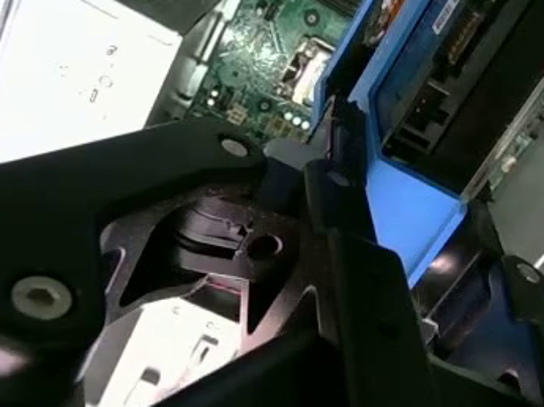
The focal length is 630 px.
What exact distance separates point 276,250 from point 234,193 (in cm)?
1.4

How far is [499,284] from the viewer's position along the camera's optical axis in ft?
0.38

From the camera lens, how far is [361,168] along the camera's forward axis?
0.13m

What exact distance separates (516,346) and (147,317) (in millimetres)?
530

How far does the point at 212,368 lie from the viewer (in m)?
0.61

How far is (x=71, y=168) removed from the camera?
0.295ft

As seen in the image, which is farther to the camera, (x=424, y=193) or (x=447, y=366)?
(x=424, y=193)

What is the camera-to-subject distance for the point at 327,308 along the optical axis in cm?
8.6

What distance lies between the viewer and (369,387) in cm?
7.2

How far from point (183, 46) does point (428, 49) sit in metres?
0.24

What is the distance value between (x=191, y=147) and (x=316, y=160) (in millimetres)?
28

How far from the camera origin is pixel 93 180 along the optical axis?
89mm

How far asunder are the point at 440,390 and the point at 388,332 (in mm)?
12

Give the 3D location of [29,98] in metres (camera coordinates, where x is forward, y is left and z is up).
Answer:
(0.344, 0.125, 0.055)

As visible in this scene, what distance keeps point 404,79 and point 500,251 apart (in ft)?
0.16

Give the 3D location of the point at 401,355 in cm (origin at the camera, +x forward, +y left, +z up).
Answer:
(7.9, -1.7, -2.0)

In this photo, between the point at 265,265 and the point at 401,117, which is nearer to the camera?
the point at 265,265

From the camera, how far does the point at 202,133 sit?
0.11m

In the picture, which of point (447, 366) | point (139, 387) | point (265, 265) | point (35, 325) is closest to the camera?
point (35, 325)

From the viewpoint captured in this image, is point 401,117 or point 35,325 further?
point 401,117

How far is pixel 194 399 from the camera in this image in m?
0.07

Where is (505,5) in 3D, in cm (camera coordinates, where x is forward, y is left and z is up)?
(12.8, -5.0, 4.2)

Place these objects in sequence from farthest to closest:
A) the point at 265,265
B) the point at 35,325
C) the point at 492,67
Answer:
the point at 492,67
the point at 265,265
the point at 35,325
